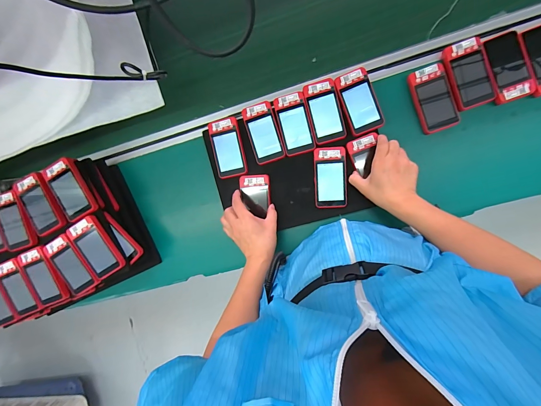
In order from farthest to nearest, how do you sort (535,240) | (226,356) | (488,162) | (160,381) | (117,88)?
(535,240) > (488,162) > (117,88) > (160,381) > (226,356)

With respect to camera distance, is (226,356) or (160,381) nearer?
(226,356)

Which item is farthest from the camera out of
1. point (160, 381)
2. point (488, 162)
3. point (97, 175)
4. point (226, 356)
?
point (97, 175)

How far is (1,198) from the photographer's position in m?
0.589

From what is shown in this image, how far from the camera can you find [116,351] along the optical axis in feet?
5.179

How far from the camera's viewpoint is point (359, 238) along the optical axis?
395mm

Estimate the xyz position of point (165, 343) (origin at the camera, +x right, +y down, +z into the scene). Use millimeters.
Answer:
(-583, 779, 1580)

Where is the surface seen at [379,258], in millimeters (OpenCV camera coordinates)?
(141, 72, 367)

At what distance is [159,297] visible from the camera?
156.2 centimetres

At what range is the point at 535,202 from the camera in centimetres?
132.8

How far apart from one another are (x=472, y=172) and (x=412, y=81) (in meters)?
0.219

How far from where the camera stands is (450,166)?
57.2 cm

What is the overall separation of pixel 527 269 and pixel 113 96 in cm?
67.7

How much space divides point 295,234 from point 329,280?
280mm

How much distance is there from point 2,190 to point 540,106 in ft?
3.831

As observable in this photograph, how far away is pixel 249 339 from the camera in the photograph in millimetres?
268

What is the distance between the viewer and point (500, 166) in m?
0.557

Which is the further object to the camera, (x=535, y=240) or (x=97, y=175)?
(x=535, y=240)

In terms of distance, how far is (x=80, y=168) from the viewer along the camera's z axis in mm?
596

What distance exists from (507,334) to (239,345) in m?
0.207

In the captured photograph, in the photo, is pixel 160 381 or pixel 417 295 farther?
pixel 160 381

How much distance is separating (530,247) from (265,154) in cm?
151.5

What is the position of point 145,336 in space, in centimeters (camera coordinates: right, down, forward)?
(-67.6, 72.6, 154.5)
